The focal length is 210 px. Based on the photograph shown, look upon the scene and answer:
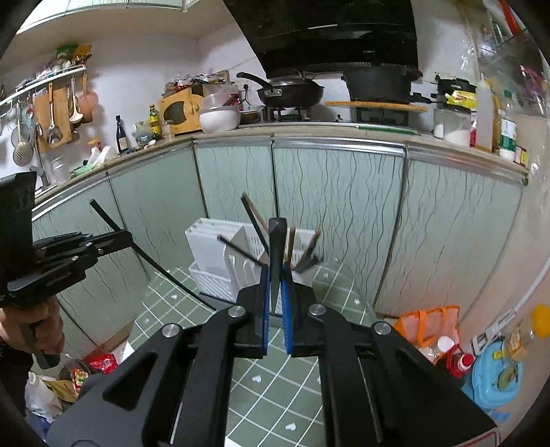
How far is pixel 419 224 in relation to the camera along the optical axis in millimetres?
529

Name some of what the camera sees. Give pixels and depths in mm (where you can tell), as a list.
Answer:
- orange bag [427,326]: 484 mm
- white utensil holder [210,251]: 385 mm
- blue container [495,375]

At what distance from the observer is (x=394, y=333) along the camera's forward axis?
0.062m

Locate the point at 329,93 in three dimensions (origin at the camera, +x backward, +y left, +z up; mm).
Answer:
(-1012, -319, 715)

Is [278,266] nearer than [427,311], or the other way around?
[278,266]

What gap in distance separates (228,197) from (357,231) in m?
0.582

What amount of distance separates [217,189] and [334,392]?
99.8 cm

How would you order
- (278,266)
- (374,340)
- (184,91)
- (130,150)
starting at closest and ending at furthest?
(374,340), (278,266), (130,150), (184,91)

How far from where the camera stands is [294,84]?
755mm

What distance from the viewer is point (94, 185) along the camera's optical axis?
0.574 metres

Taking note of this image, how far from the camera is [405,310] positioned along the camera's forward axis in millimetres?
675

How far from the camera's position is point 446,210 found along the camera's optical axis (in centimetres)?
46.3

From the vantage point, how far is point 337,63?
862mm

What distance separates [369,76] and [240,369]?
3.134ft

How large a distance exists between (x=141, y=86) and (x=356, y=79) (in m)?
1.330

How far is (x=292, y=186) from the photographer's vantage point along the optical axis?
2.465 feet

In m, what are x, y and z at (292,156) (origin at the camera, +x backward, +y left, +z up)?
(-0.698, -0.067, 0.216)

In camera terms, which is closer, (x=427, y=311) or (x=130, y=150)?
(x=427, y=311)
